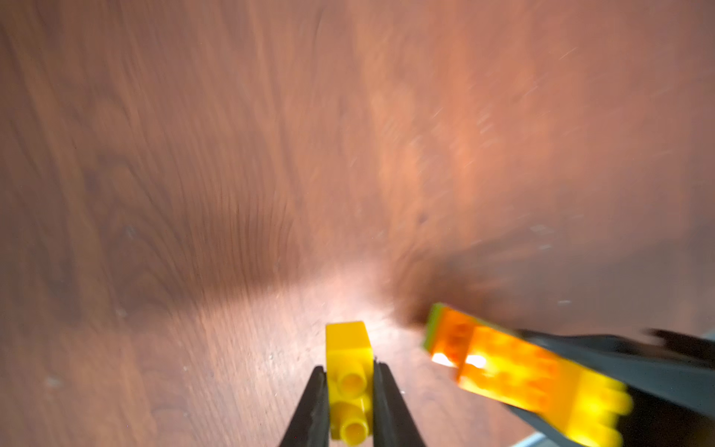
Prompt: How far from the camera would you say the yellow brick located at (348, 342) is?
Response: About 8.2cm.

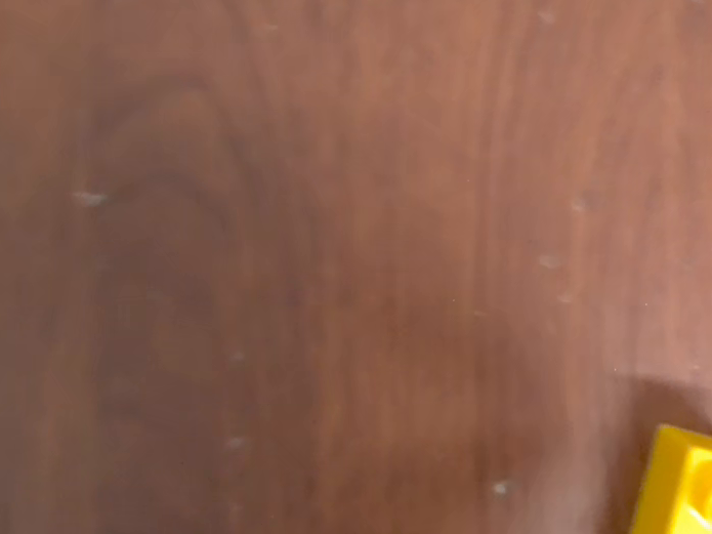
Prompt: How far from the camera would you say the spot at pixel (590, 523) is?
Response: About 13.0cm.

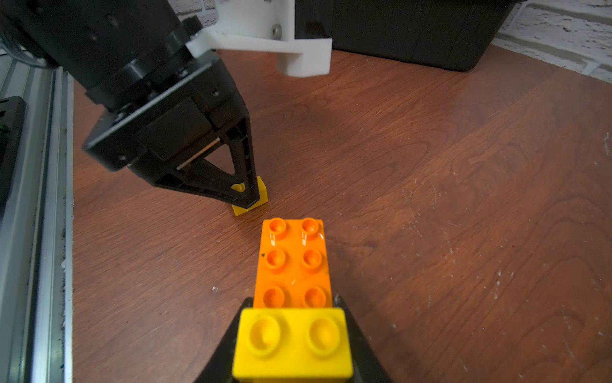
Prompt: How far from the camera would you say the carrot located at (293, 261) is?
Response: About 9.1cm.

